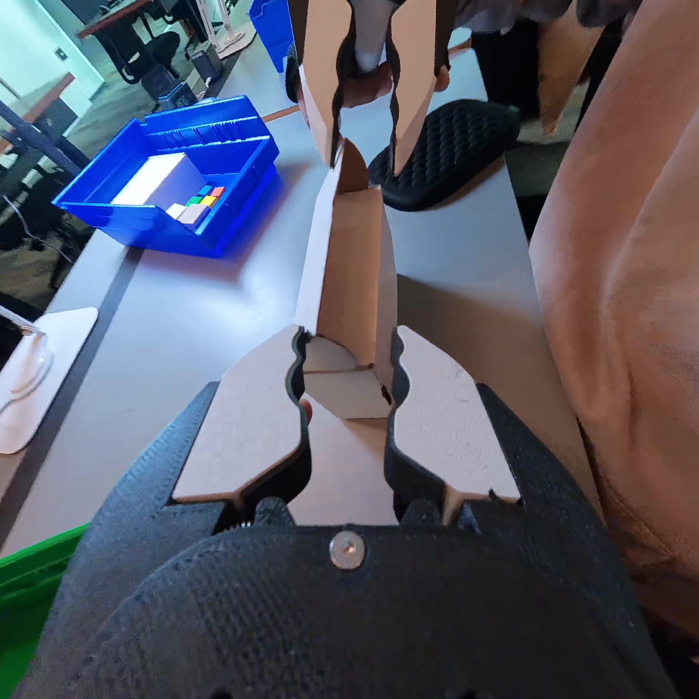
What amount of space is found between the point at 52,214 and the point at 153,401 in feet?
7.463

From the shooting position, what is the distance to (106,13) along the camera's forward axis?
2232 mm

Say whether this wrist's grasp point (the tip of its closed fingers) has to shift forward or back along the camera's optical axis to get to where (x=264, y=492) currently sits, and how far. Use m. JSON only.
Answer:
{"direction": "back", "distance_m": 0.078}

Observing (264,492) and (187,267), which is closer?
(264,492)

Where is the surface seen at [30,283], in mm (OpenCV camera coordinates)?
(-2449, -508, 2253)

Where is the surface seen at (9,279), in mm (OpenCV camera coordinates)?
(-2814, -583, 2428)

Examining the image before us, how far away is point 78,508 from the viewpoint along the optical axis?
310 mm

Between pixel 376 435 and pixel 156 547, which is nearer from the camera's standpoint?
pixel 156 547

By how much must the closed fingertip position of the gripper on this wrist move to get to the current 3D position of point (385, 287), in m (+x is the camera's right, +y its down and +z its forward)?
(0.024, -0.032, 0.049)

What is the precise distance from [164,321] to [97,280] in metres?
0.232

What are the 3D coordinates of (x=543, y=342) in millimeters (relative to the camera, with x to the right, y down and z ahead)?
(157, -6, 238)

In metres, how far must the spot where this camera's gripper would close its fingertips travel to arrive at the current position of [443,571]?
0.108

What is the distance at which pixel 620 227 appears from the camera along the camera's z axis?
0.672 ft

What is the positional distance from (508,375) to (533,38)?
39.83 inches

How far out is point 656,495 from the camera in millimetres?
178

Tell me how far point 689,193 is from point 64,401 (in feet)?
2.101

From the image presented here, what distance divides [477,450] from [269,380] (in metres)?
0.063

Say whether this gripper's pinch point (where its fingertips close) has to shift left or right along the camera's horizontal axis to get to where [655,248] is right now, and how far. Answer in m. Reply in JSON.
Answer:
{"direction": "right", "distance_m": 0.184}

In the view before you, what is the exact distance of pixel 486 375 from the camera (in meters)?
0.240

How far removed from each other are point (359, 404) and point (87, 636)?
170 mm

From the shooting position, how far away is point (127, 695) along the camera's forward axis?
36 millimetres

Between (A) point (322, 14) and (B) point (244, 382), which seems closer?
(B) point (244, 382)

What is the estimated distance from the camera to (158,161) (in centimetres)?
52.0

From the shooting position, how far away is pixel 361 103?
24.5cm

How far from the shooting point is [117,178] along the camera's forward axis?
0.518m

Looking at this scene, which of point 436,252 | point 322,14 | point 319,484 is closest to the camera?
point 322,14

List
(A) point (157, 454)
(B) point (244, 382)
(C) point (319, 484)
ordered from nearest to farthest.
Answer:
(A) point (157, 454) → (B) point (244, 382) → (C) point (319, 484)
